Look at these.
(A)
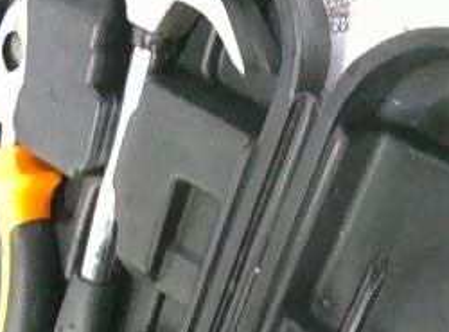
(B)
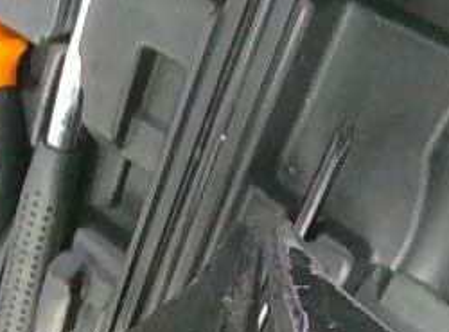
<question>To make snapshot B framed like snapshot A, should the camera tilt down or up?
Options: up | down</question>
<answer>up</answer>
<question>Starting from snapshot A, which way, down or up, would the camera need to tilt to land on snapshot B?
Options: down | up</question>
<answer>down</answer>
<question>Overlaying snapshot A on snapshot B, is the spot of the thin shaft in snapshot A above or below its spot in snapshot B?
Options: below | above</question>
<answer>below</answer>
